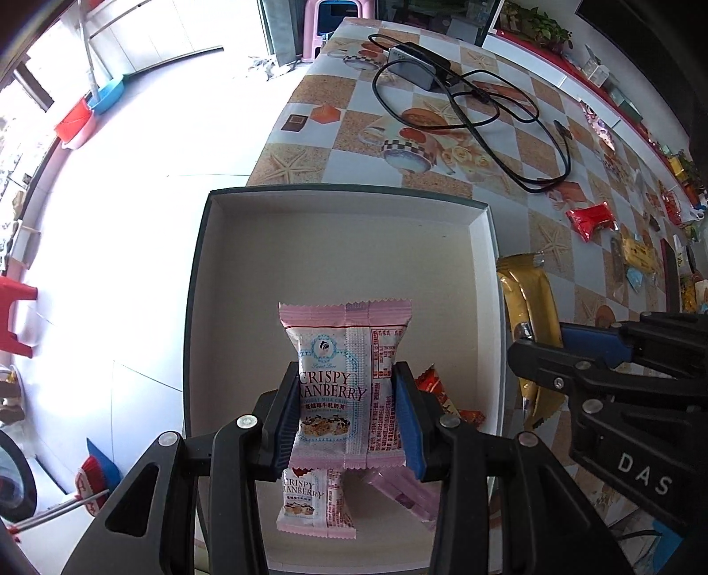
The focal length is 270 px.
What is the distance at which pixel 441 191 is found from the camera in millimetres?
224

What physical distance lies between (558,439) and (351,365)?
25.4 cm

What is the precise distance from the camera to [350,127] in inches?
9.19

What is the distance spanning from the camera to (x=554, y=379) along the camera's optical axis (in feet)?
0.32

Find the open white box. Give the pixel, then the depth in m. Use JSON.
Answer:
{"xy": [336, 212], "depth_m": 0.210}

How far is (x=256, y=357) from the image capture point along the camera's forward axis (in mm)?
189

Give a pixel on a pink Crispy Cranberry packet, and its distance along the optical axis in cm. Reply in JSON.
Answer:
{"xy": [350, 354], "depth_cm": 11.4}

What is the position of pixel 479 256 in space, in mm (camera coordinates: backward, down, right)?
(-204, -37, 107)

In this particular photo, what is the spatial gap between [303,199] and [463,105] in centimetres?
24.9

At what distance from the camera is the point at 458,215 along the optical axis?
204mm

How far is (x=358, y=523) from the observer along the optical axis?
16.8cm

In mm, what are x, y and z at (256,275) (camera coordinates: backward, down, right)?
(-199, -20, -70)

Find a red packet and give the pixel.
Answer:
[436,389]

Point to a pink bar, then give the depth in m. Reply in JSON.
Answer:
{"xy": [407, 491], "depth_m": 0.161}

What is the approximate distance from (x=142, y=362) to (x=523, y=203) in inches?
42.81

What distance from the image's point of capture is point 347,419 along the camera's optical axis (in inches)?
4.25

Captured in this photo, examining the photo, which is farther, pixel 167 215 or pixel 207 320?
pixel 167 215

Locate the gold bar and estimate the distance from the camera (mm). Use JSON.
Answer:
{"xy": [527, 310], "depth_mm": 131}

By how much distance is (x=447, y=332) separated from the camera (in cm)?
20.0

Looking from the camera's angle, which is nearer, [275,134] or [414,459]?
[414,459]

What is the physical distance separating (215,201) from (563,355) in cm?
23.9
